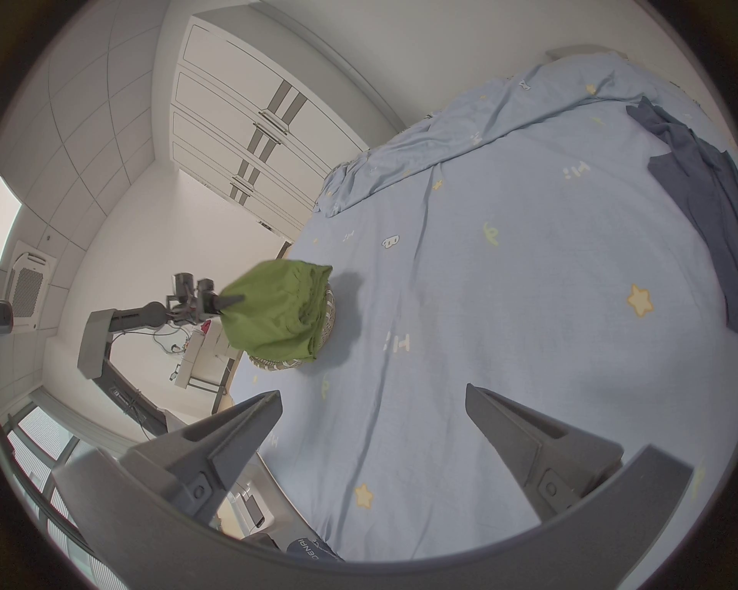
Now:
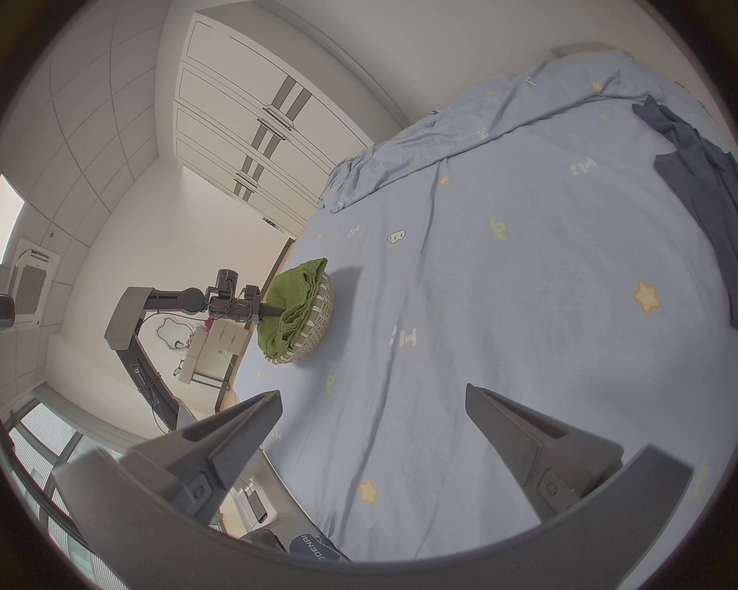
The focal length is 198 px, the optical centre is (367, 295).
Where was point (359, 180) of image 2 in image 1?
[354, 185]
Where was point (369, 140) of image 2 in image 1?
[365, 145]
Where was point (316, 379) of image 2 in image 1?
[310, 385]
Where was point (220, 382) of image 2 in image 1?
[217, 386]
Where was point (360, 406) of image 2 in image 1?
[355, 411]
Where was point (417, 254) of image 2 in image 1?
[411, 259]
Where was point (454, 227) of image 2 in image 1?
[447, 232]
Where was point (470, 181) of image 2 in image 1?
[463, 186]
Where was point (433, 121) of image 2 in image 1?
[428, 125]
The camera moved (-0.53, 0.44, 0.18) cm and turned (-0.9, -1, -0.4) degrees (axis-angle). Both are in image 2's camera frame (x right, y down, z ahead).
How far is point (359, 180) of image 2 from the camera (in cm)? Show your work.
In image 1: (354, 185)
Lens distortion: too large to triangulate
Depth by eye ≈ 77.9 cm
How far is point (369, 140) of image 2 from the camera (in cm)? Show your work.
In image 1: (365, 145)
Lens distortion: too large to triangulate
Depth by eye ≈ 100.3 cm
